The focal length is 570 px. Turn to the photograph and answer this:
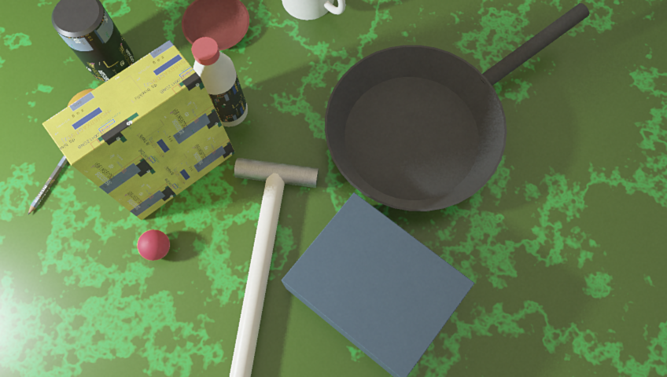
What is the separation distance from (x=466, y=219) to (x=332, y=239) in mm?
196

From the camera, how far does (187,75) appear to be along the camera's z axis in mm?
594

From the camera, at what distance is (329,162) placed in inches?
31.06

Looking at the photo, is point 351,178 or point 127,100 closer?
point 127,100

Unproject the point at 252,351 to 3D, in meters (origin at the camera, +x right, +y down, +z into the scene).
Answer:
(-0.098, 0.197, 0.692)

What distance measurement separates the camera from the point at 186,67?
59.7 centimetres

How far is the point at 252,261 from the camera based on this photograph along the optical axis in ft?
2.38

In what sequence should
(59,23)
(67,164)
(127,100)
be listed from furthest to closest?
(67,164) → (59,23) → (127,100)

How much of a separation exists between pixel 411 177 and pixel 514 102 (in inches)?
7.48

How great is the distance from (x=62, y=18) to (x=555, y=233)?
69.1 centimetres

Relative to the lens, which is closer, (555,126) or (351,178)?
(351,178)

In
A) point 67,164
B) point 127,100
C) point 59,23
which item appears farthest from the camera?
point 67,164

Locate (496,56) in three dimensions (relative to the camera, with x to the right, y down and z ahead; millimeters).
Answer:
(238, -193, 838)

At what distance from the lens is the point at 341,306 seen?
65.9 centimetres

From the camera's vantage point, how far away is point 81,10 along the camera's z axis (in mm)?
725

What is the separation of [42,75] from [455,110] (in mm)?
598

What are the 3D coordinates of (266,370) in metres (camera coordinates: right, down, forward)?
(-0.083, 0.224, 0.704)

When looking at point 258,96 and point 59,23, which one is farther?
point 258,96

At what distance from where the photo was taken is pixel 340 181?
780 millimetres

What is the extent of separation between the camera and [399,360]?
640 millimetres

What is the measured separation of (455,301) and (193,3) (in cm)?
56.7

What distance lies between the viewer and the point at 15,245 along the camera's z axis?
75.6 centimetres

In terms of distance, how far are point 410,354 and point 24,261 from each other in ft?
1.67
